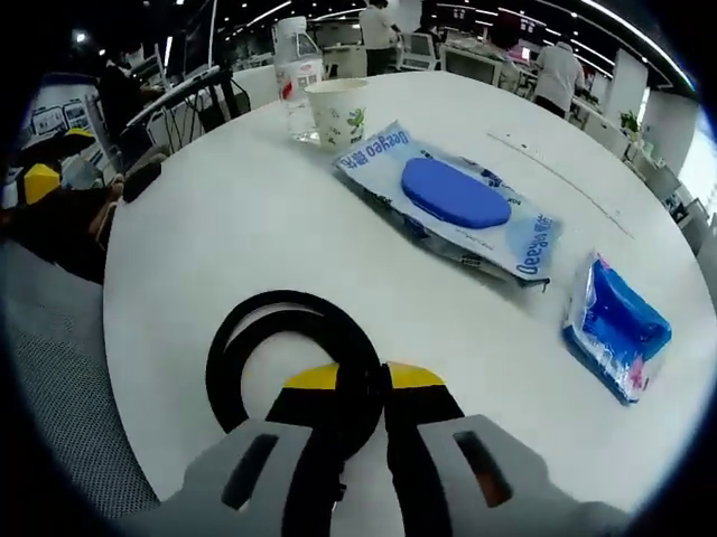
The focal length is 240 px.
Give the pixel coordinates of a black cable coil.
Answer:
(227, 349)

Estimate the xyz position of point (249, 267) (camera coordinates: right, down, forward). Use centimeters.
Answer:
(-8.4, 0.2, 16.2)

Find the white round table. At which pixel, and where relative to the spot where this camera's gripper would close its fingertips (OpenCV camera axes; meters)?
(224, 213), offset (-0.147, -0.107, 0.075)

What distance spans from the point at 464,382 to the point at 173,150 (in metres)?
1.920

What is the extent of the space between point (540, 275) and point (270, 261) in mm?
187

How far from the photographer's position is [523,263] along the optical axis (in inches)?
5.38

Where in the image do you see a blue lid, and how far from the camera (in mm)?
(459, 196), 181 mm

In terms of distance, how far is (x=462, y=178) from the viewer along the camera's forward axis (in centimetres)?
19.9

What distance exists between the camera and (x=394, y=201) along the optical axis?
17.7cm

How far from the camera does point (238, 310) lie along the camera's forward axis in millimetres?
138

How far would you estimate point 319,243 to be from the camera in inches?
6.80

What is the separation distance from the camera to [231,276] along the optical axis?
0.520 ft

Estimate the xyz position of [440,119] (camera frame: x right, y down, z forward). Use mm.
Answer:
(129, -239, 320)

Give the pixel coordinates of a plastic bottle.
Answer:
(294, 62)

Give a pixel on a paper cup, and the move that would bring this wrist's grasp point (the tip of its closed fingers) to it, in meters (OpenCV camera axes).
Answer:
(336, 112), offset (-0.037, -0.210, 0.075)

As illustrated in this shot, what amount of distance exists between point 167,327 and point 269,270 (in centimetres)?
10.0

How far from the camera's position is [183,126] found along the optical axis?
105.5cm

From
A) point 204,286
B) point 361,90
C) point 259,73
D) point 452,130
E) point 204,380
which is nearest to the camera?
point 204,380

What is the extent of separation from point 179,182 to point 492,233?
393 millimetres

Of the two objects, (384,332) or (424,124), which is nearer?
(384,332)

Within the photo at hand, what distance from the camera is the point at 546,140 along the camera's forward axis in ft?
1.027

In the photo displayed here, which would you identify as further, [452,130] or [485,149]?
[452,130]

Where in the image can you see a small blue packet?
(616, 324)
